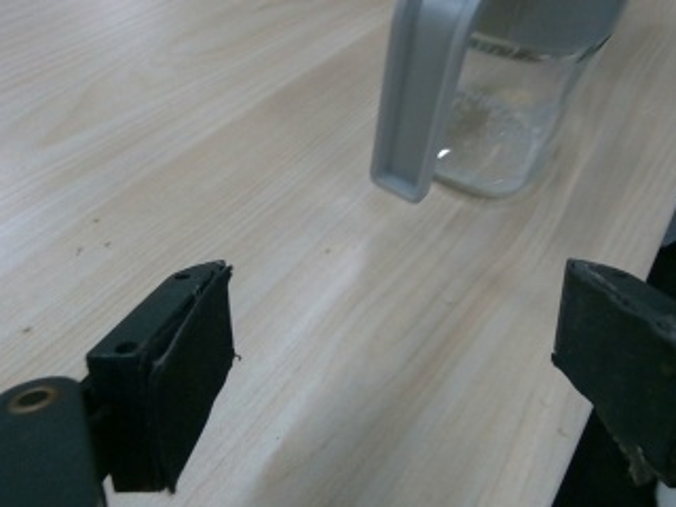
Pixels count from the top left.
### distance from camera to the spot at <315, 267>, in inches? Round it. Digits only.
7

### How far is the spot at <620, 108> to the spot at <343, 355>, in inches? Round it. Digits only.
8

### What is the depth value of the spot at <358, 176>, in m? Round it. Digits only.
0.20

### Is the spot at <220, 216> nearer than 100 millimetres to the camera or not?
No.

